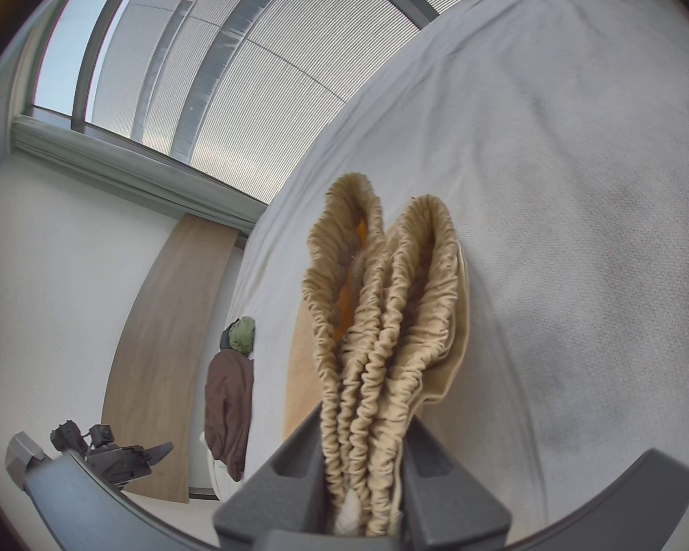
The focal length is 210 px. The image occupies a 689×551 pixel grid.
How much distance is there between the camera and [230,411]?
1.330ft

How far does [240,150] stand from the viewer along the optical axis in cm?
106.9

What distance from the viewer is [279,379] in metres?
0.322

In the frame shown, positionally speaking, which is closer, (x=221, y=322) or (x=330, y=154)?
(x=330, y=154)

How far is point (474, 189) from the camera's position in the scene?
5.73 inches

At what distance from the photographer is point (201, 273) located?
3.497 feet

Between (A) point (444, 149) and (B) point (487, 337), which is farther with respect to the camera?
(A) point (444, 149)

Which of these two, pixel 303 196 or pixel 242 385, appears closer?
pixel 242 385

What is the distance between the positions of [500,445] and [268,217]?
1098mm

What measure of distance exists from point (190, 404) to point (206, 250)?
0.849 metres

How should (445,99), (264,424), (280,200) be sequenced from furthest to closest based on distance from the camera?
1. (280,200)
2. (264,424)
3. (445,99)

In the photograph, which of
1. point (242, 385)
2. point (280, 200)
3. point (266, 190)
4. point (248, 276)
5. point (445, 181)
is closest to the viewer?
point (445, 181)

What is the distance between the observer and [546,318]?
83mm

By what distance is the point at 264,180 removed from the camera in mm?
1224

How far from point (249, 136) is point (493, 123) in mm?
1265

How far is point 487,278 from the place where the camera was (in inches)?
4.69

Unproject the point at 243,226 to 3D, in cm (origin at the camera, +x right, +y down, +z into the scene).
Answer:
(-67.4, -33.1, 132.8)

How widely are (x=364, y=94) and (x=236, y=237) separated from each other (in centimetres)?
113.7

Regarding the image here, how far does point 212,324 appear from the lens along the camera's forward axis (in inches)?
38.23

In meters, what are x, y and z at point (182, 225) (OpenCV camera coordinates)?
(-1.017, -0.322, 1.132)

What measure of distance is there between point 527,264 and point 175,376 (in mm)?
1148

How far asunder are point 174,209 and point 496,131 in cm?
161.3

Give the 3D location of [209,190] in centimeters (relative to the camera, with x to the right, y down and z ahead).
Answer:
(-80.6, -51.0, 110.3)
